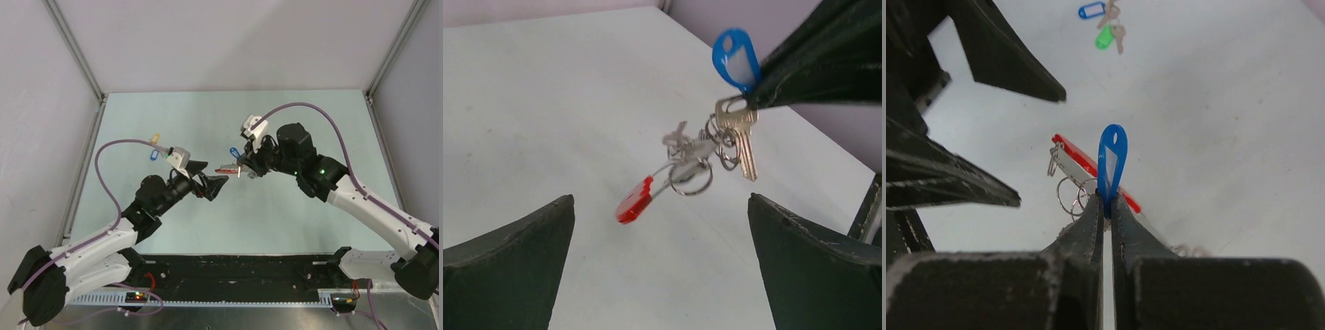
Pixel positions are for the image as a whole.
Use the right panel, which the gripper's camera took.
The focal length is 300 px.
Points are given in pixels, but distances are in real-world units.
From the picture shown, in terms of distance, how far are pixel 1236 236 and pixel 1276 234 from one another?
57 millimetres

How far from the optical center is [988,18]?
18.9 centimetres

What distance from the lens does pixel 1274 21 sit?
1.639ft

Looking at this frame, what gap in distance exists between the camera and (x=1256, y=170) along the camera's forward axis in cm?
42.1

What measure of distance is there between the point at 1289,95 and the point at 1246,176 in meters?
0.158

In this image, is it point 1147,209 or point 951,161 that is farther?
point 1147,209

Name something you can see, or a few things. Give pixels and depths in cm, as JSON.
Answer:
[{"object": "blue tag", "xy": [1112, 161], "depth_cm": 13.2}]

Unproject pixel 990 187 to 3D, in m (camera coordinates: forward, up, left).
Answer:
(0.164, -0.012, 0.063)

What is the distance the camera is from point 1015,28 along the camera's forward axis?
1.569ft

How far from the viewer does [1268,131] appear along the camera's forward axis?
439 mm

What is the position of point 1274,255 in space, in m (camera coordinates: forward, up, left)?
(0.388, -0.121, -0.226)

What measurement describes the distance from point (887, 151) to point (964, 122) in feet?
1.041

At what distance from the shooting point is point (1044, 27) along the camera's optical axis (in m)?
0.481

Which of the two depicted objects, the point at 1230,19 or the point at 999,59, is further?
the point at 1230,19

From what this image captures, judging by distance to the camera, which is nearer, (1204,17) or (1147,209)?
(1147,209)

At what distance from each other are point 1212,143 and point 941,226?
1.284 ft

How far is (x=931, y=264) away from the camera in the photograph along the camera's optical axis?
0.111 feet

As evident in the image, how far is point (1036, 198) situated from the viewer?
1.314 feet
